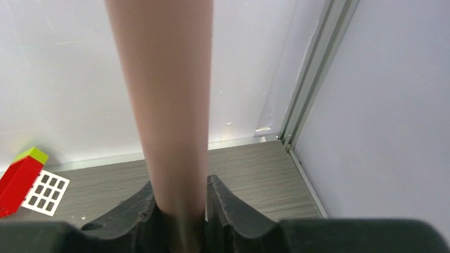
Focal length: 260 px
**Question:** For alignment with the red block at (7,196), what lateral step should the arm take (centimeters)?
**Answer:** left by 28.7

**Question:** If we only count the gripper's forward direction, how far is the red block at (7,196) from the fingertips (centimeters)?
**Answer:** 12.2

